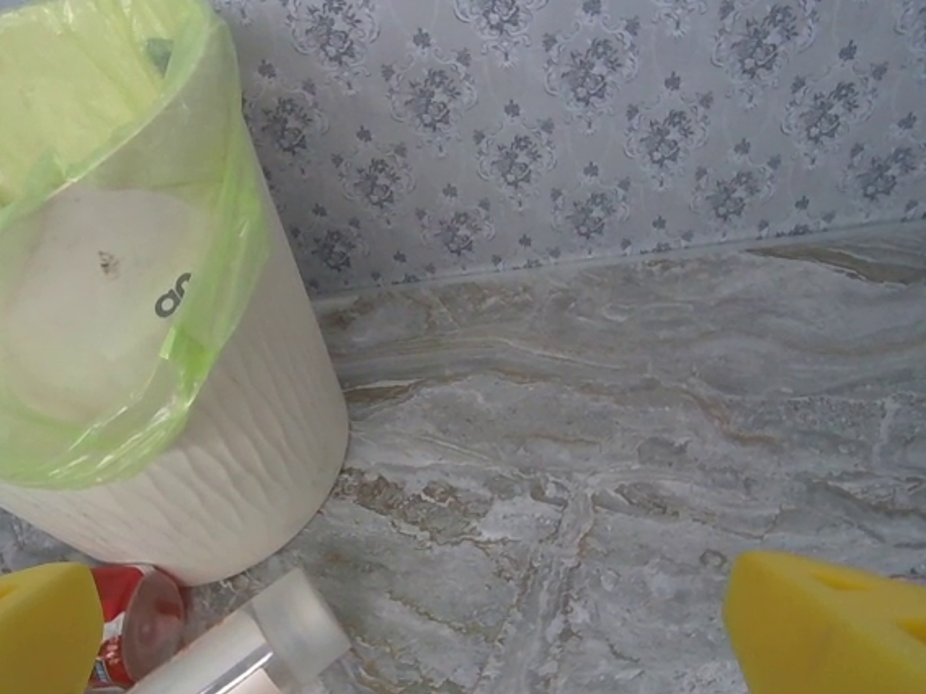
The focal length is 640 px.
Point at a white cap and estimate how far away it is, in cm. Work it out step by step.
Location: (296, 619)
Edge pixels: (272, 585), (326, 667)
Apparent size = √((326 − 272)² + (667 − 585)²) = 98 px
True size ≈ 5.5 cm
Depth = focal length × true size / apparent size = 640 × 5.5 / 98 = 35.9 cm
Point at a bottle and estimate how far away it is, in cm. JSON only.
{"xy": [237, 671], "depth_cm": 34.4}
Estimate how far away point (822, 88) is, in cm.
45.9
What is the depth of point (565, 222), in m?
0.56
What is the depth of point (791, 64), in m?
0.45
